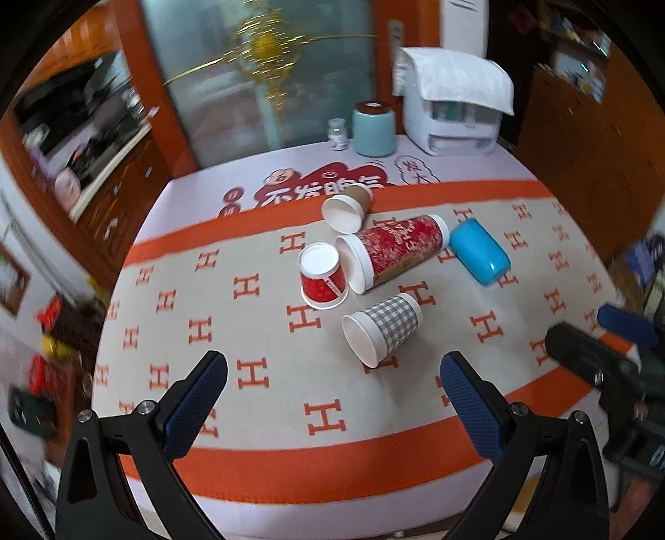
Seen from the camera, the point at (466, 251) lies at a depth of 356 millimeters.
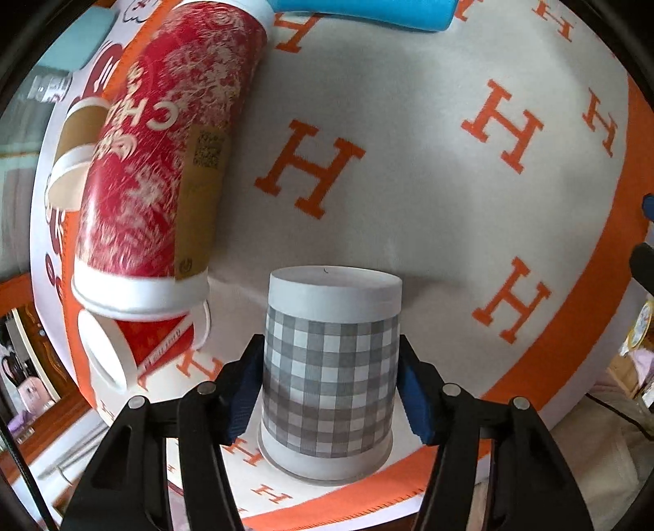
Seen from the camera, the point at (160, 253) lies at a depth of 86 millimeters.
